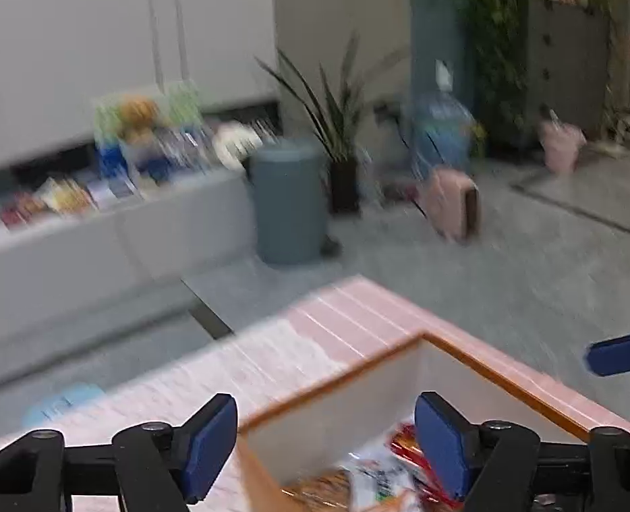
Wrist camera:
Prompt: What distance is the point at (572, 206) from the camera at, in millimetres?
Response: Estimated at 2032 millimetres.

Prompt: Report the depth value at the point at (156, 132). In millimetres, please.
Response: Its depth is about 1634 millimetres.

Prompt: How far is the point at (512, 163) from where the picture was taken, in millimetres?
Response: 2561 millimetres or so.

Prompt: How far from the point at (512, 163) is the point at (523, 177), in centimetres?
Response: roughly 22 centimetres

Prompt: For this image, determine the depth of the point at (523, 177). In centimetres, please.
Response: It's about 237 centimetres away.

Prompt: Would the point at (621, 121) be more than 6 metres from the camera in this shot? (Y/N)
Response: N

